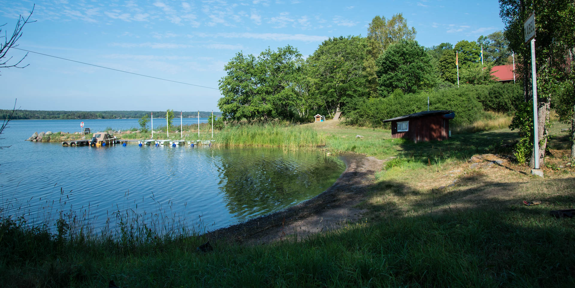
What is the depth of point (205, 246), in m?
5.957
